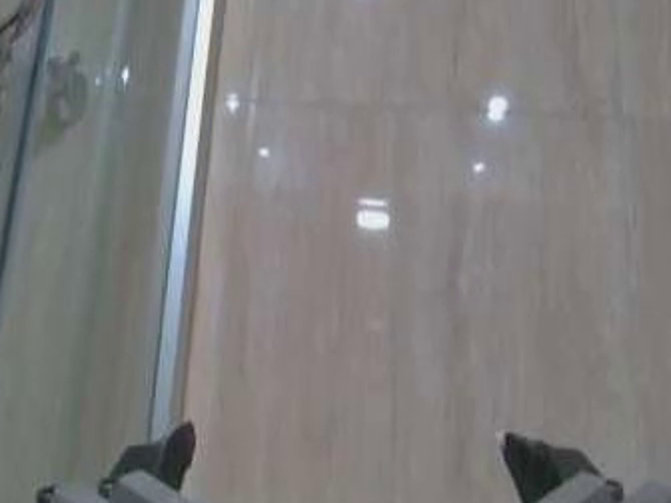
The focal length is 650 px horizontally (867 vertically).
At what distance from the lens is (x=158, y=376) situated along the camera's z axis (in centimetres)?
72.1

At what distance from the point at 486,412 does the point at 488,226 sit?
17.1cm

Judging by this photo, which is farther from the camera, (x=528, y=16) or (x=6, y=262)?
(x=528, y=16)

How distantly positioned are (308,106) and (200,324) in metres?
0.256

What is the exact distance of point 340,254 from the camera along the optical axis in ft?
2.600

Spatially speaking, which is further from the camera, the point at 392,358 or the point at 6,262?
the point at 392,358

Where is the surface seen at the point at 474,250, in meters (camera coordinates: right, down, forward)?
(0.165, 0.000, 0.784)

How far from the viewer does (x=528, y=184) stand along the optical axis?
0.805m

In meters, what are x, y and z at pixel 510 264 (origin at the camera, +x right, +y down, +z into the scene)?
(0.206, 0.012, 0.776)

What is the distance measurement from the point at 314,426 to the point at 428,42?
41.2cm

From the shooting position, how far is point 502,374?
73.8 cm

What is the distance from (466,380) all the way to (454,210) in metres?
0.160

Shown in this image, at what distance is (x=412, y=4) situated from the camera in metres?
0.890

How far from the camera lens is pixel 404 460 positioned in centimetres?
71.9

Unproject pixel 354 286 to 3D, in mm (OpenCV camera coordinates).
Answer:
(21, 32, 779)

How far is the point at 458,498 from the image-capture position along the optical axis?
702 mm

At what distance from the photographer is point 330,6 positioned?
35.24 inches

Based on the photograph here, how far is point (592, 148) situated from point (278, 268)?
0.406 m

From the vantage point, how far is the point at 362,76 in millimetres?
862

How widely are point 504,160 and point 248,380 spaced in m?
0.375
